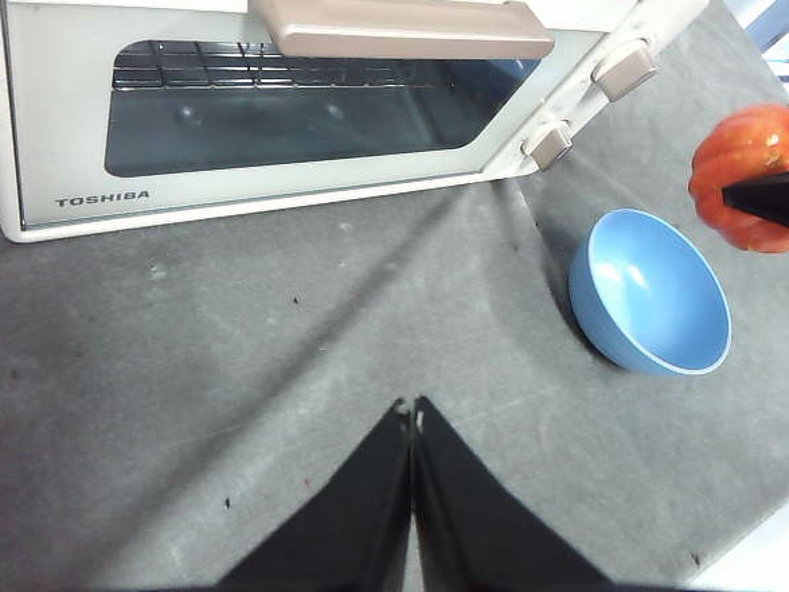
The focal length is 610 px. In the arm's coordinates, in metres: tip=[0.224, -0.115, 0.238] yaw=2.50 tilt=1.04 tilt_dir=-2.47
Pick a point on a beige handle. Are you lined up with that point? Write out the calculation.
Beige handle: at (309, 20)
Where the gripper would land if it went straight down: (231, 572)
Error right in the picture ≈ -0.033 m, ignoring height (the point only appears right of the landing spot because of the viewpoint)
Error up in the picture ≈ 0.144 m
Picture right, in the arm's axes = (cos(yaw), sin(yaw)) = (cos(2.50), sin(2.50)) = (-0.801, 0.598)
Picture up, in the arm's axes = (-sin(yaw), cos(yaw)) = (-0.598, -0.801)
Move = error right × picture right + error up × picture up = -0.033 × (-0.801, 0.598) + 0.144 × (-0.598, -0.801) = (-0.060, -0.135) m
Goal = tip + move = (0.224, -0.115) + (-0.060, -0.135) = (0.164, -0.250) m
Distance to move = √((-0.060)² + (-0.135)²) = 0.148 m
Lined up (within 0.02 m)? 0.148 ≥ 0.02, so no
